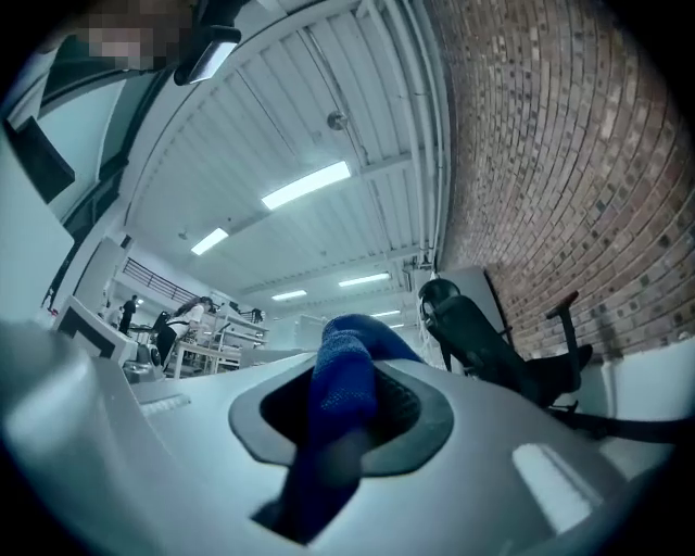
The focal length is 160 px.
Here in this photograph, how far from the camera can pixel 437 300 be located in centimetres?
71.7

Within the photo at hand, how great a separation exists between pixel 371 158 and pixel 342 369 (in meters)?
2.335

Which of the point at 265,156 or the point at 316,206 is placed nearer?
the point at 265,156

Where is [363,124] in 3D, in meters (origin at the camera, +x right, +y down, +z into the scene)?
(0.207, -1.695, 1.458)

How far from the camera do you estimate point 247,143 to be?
1.509 meters

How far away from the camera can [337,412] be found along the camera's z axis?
60 mm

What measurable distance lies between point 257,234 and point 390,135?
2.652 metres

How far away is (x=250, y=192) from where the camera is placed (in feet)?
6.890

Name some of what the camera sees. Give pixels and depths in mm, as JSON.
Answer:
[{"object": "bright blue terry cloth", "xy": [339, 405], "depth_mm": 61}]

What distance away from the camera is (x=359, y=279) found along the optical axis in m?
3.650

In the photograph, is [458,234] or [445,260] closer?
[458,234]

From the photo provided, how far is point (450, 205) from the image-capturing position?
74.91 inches

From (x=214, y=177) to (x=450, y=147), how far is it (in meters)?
3.046

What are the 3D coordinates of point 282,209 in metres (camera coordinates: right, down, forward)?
(-0.904, -0.954, 2.210)

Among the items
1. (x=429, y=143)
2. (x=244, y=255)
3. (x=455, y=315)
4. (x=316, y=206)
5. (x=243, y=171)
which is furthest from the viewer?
(x=244, y=255)

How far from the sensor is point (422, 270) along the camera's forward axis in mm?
3501

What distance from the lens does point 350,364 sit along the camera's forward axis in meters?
0.076

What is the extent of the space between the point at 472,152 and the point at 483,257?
1033 mm
